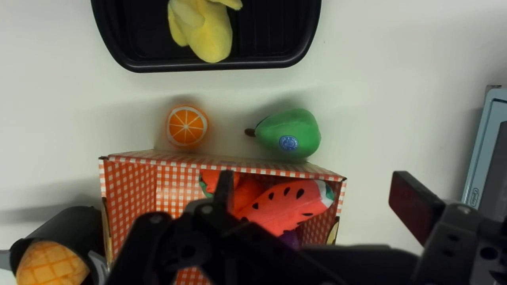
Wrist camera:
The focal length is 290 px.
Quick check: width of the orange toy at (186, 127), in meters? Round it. 0.05 m
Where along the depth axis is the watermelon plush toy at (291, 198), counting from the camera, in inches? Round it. 12 in
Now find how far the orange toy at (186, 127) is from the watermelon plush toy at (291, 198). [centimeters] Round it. 15 cm
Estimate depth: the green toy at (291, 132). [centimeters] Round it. 34 cm
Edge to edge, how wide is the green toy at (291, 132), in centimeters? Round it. 7 cm
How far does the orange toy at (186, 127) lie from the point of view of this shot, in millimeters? 355 mm
